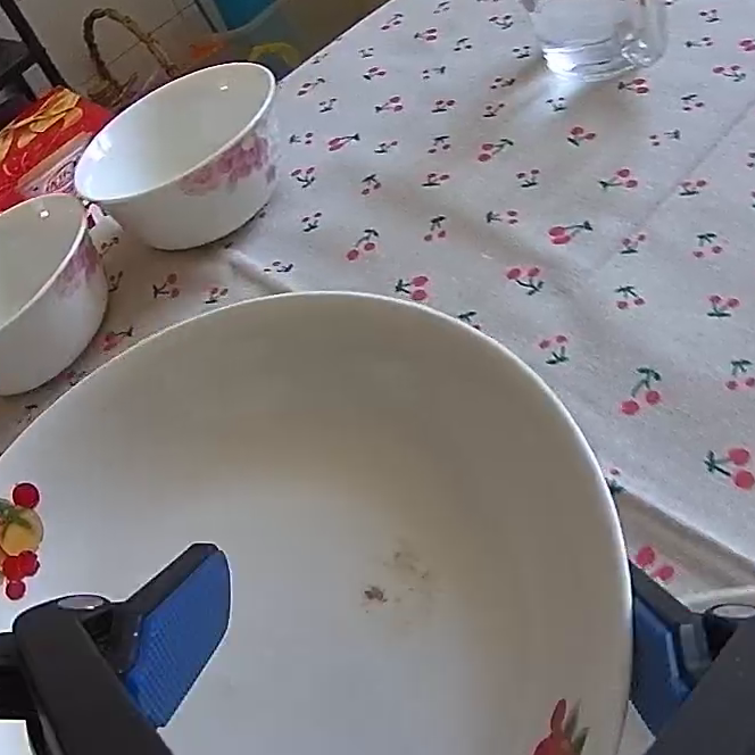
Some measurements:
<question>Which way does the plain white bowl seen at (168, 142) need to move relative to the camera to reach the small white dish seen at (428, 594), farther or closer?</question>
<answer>closer</answer>
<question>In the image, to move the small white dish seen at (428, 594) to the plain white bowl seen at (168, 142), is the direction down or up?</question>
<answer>up</answer>
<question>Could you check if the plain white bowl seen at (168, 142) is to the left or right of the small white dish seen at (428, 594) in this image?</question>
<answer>left</answer>
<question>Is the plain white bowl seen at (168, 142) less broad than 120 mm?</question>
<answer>yes</answer>
